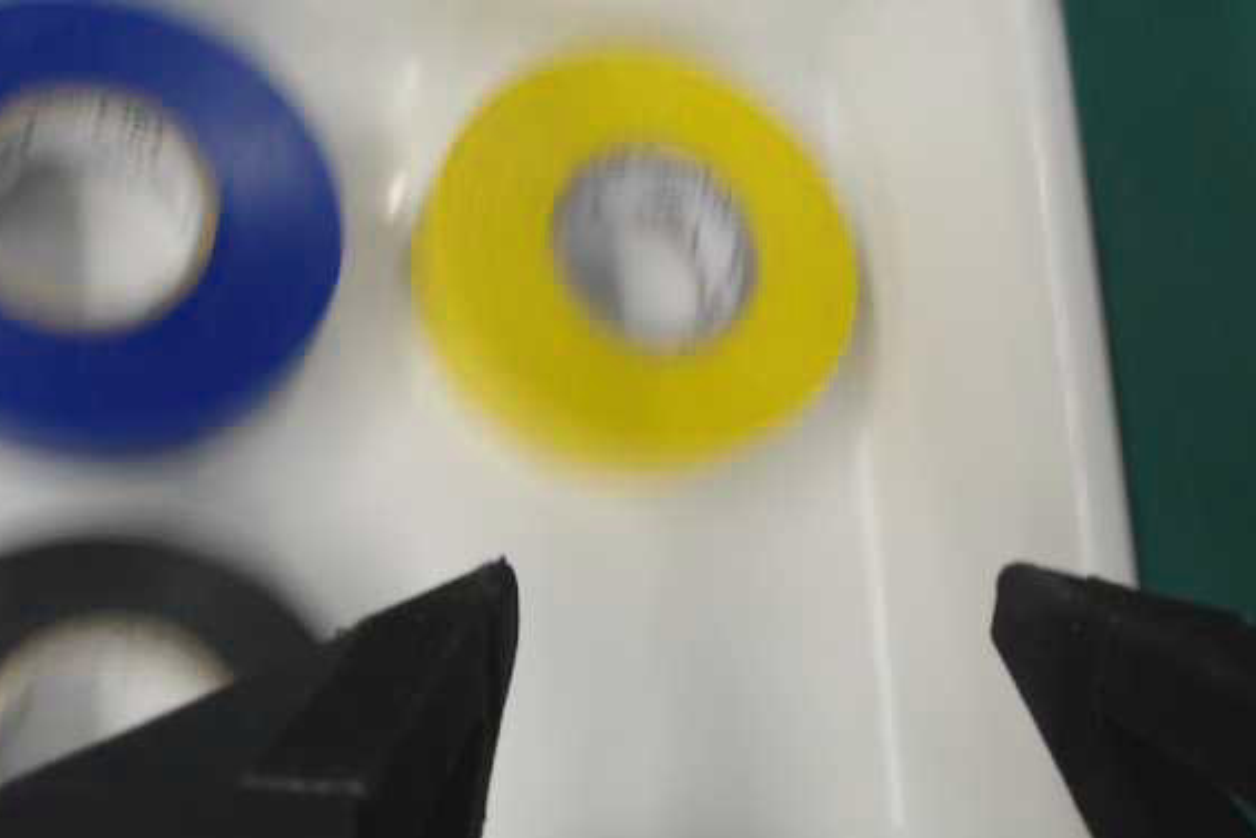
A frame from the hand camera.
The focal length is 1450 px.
Can I get the width of the roll near (610, 154), in cm? Roughly is fine. Format: JSON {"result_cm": 7}
What's the range from the camera to the roll near (610, 154), in cm? Roughly is fine. Format: JSON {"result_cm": 24}
